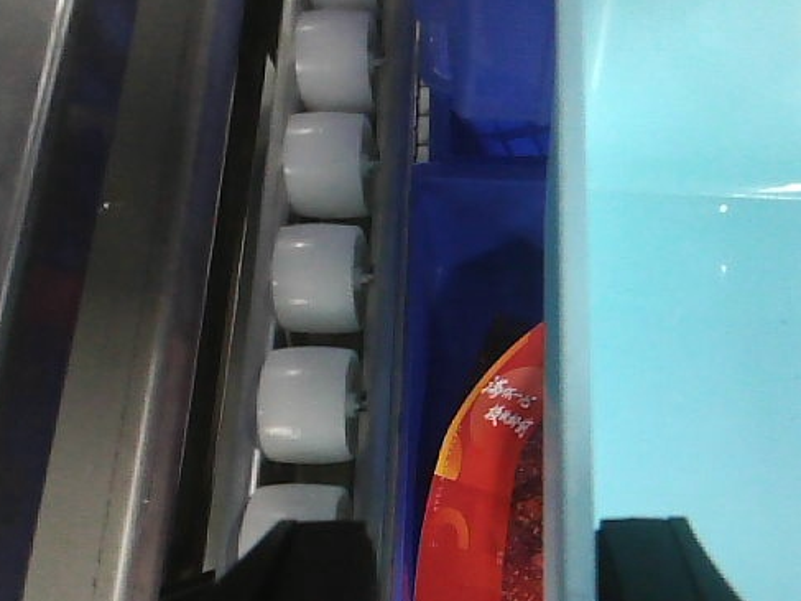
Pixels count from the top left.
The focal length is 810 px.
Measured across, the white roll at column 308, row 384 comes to 31 millimetres.
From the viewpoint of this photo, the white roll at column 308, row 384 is 248 millimetres away.
